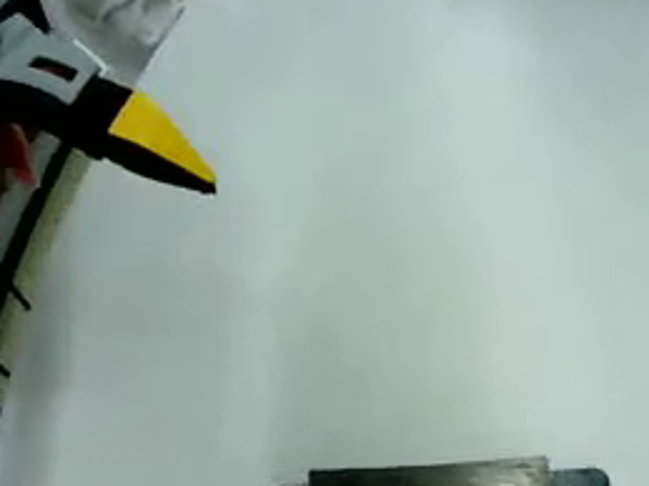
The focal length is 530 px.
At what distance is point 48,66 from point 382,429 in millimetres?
205

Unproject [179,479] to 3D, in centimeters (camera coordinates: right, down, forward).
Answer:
(-6.9, 10.1, 21.5)

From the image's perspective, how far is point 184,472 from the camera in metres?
0.217

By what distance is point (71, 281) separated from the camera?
1.015 feet

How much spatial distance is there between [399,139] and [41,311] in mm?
247

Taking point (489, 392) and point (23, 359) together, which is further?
point (23, 359)

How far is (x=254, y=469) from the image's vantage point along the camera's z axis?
210 mm

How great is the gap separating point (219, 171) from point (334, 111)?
3.34 inches

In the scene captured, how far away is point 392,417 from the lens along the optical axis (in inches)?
8.29

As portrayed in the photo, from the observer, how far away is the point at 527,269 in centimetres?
23.9

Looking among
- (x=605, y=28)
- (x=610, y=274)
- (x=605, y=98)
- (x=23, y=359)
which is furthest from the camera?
(x=605, y=28)

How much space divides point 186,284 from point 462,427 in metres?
0.163

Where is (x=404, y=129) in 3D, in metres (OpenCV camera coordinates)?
(0.047, -0.071, 0.321)

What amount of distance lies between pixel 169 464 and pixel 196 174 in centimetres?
12.9

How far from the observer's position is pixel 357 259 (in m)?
0.266

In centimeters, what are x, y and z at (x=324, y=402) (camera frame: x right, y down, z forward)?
(-0.1, 6.8, 22.2)

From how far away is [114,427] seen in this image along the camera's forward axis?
239 millimetres

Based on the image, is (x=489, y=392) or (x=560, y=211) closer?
(x=489, y=392)

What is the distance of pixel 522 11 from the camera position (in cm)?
39.7

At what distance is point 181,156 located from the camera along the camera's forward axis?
0.609 feet

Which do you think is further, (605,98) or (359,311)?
(605,98)

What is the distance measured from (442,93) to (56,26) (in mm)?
583

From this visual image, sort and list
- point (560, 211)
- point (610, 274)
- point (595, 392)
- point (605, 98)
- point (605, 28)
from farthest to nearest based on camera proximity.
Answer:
point (605, 28)
point (605, 98)
point (560, 211)
point (610, 274)
point (595, 392)
